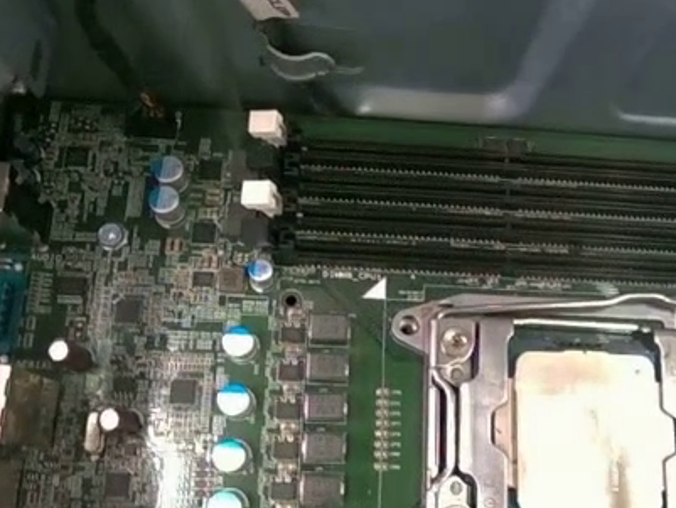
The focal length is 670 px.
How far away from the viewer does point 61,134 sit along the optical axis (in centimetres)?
20.3

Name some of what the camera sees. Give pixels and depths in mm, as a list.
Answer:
- metal-framed socket (457,429): 170 mm
- motherboard (135,311): 186 mm

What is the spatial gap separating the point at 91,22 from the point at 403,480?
13.3 centimetres

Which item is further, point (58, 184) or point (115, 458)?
point (58, 184)

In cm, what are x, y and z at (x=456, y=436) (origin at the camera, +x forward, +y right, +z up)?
(17.0, 3.1, -4.8)

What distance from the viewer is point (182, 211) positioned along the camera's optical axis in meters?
0.192

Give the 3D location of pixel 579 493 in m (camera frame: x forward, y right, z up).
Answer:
(0.162, 0.062, -0.061)

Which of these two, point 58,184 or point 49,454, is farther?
point 58,184

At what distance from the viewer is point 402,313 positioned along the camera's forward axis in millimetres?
184

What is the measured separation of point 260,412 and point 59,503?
55 mm

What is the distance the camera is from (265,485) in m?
0.171

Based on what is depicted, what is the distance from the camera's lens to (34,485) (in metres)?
0.171

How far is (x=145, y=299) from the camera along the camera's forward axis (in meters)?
0.187

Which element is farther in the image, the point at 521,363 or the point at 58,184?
the point at 58,184

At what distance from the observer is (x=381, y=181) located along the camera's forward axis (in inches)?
7.64

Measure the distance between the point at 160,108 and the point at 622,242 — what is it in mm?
136

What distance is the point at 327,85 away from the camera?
0.644ft

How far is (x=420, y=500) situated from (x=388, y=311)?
0.052 meters
